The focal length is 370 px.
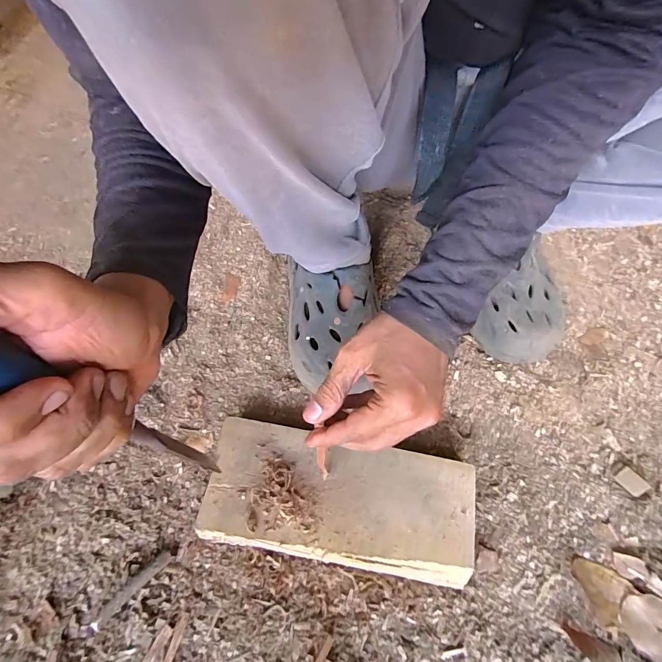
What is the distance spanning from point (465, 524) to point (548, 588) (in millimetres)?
109

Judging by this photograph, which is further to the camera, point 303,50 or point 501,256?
point 501,256

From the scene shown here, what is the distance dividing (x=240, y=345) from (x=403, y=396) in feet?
0.93

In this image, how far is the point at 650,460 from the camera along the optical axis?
0.42 m

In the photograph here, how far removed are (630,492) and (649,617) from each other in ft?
0.36

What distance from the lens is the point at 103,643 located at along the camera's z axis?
326 millimetres

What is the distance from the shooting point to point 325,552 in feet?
1.08

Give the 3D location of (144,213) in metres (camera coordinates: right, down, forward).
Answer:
(-0.123, -0.078, 0.242)

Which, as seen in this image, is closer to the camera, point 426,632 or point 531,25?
point 531,25

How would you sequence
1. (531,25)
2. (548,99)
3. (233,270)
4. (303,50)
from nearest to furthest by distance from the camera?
1. (303,50)
2. (548,99)
3. (531,25)
4. (233,270)

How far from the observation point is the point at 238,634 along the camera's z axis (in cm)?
32.7

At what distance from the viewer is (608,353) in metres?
0.48

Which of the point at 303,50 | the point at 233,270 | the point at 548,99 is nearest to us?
the point at 303,50

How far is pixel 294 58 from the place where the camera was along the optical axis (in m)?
0.13

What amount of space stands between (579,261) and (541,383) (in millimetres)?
221

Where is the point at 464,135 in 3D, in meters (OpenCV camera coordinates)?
(0.118, -0.174, 0.325)

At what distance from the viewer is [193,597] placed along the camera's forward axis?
0.34 metres

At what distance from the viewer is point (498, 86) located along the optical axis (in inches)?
11.80

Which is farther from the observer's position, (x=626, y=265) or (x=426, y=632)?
(x=626, y=265)

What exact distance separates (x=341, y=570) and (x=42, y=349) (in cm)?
32.4

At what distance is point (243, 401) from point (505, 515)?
1.017ft

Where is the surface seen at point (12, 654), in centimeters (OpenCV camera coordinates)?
(-28.0, 28.5, 32.3)

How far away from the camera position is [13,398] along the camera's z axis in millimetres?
133
